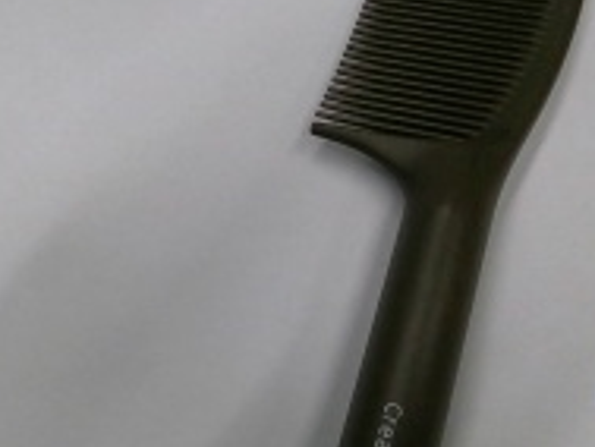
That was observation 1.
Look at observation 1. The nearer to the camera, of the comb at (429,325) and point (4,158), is the comb at (429,325).
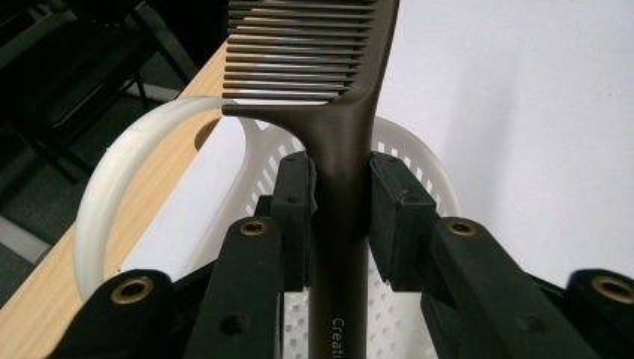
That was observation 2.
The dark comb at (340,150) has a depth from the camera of 3.8 inches.
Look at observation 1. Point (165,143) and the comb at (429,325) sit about 3.1 inches from each other.
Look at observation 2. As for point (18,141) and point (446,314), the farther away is point (18,141).
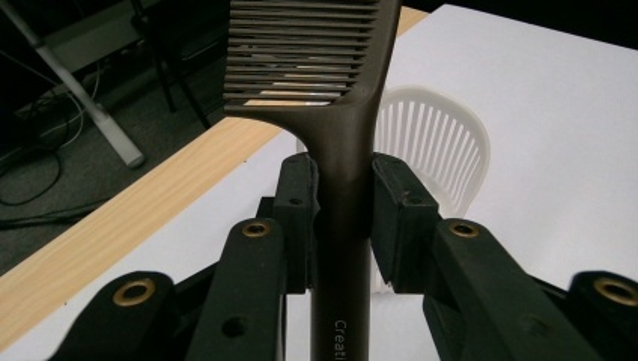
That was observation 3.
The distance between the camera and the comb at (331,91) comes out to 3.9 inches.
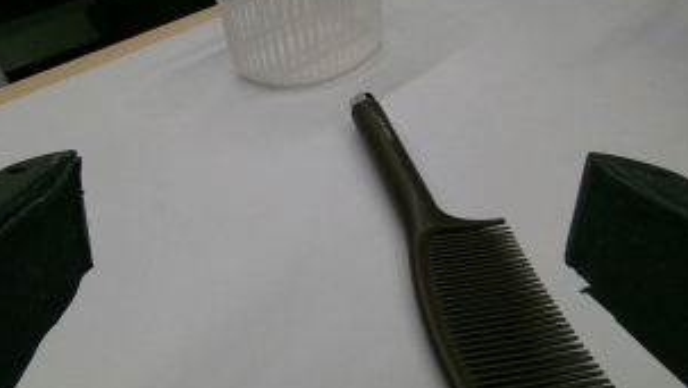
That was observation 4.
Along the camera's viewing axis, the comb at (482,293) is 8.0 inches out.
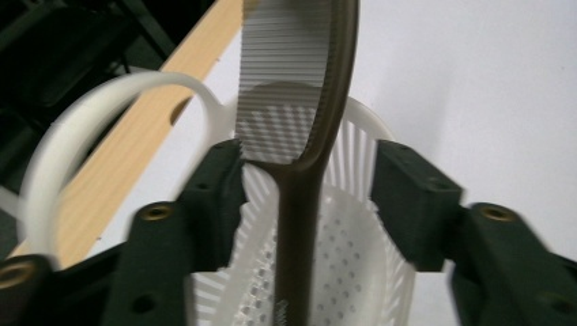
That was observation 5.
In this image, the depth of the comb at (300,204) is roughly 3.9 inches.
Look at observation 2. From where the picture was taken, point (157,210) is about 11.2 inches away.
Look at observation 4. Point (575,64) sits 14.0 inches from the camera.
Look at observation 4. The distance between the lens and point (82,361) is 7.4 inches.
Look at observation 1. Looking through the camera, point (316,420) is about 5.7 inches away.
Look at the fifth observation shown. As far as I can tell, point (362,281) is 6.8 inches from the camera.
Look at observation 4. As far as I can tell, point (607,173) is 3.4 inches from the camera.
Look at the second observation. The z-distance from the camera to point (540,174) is 8.4 inches.
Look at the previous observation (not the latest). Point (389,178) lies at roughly 9.9 inches from the camera.
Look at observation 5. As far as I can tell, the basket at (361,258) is 7.0 inches from the camera.
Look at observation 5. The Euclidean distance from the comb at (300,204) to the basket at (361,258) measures 3.9 inches.
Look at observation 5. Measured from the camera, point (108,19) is 36.3 inches away.
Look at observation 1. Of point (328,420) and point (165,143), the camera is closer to point (328,420).
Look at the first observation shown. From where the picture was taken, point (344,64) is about 6.9 inches away.
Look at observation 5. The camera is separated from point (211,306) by 6.8 inches.
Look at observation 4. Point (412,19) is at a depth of 17.6 inches.
